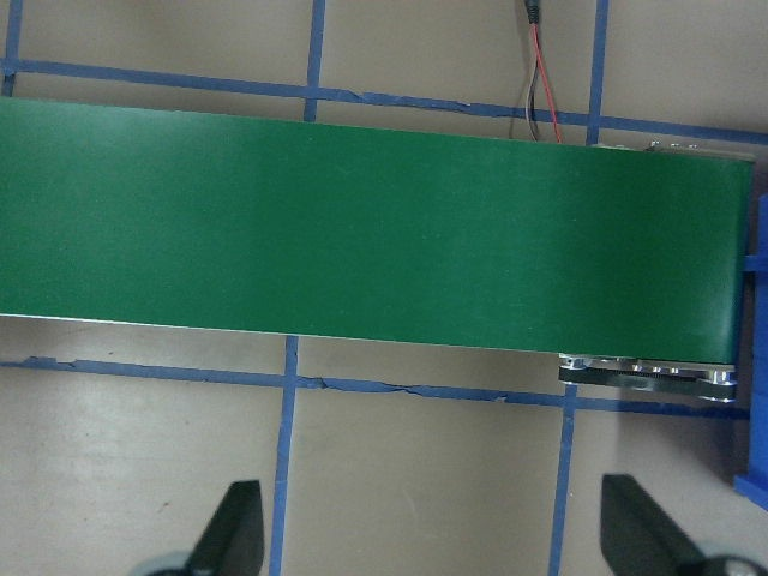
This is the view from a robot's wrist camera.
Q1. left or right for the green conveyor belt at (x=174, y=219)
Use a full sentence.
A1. To grasp the green conveyor belt at (x=174, y=219), the jaws have to slide left.

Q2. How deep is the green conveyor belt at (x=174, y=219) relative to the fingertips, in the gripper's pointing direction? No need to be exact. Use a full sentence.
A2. Along where the gripper points, the separation between its tips and the green conveyor belt at (x=174, y=219) is 24 centimeters.

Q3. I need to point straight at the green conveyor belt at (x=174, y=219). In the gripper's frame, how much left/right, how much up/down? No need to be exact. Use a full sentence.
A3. To center the green conveyor belt at (x=174, y=219) on the tool axis, the gripper moves 16 centimeters to the left and 8 centimeters up.

